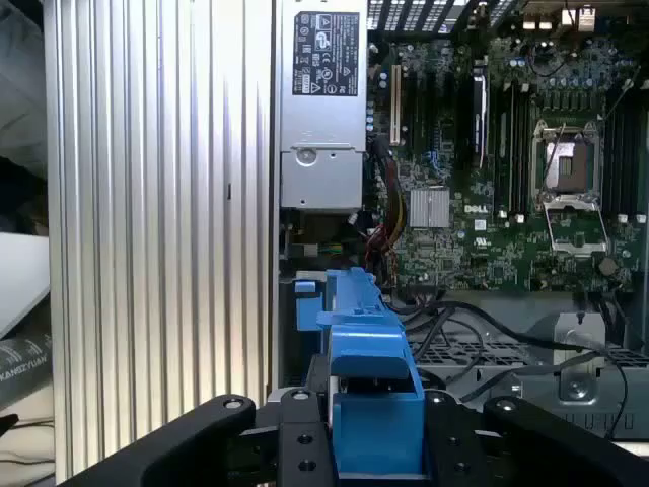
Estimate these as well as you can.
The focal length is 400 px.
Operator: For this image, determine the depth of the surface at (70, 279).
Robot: 18.6in
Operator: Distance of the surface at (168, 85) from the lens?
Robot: 18.4in
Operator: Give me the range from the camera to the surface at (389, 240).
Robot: 15.8in
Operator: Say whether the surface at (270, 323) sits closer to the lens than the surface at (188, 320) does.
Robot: yep
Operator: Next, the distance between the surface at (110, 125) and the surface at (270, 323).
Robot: 13.1in
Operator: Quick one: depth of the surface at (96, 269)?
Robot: 18.6in
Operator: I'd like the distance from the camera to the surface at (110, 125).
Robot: 18.4in
